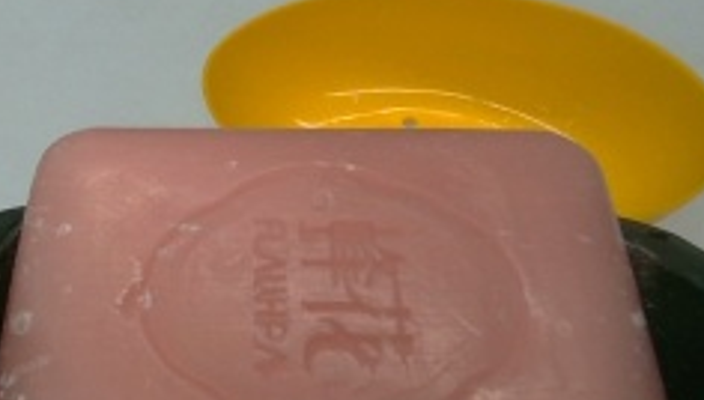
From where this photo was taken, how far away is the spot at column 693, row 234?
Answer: Maybe 20.8 cm.
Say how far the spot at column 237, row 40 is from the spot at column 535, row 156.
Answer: I get 12.3 cm.
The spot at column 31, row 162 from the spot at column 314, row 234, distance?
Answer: Straight line: 20.1 cm.
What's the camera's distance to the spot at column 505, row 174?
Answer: Around 8.4 cm.
